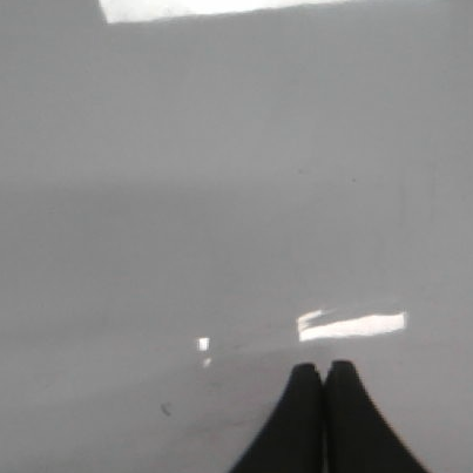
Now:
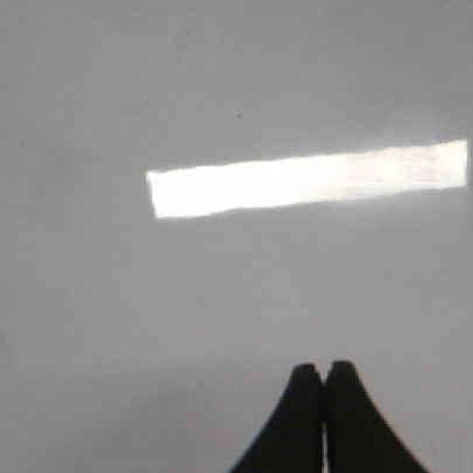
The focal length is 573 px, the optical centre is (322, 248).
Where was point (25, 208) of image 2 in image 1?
out of view
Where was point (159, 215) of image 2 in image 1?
out of view
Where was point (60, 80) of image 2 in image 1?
out of view
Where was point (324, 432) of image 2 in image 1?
on the gripper
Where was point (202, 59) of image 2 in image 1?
out of view
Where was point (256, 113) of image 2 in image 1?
out of view
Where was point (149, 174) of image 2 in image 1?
out of view
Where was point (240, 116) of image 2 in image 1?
out of view
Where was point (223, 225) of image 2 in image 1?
out of view
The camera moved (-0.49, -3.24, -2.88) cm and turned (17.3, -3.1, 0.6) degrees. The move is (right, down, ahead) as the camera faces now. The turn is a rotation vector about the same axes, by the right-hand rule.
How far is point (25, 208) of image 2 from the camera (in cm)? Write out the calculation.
In image 1: out of view, so can't triangulate
Depth: about 20.2 cm
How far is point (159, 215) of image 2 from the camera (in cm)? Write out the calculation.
In image 1: out of view, so can't triangulate
Depth: about 20.4 cm
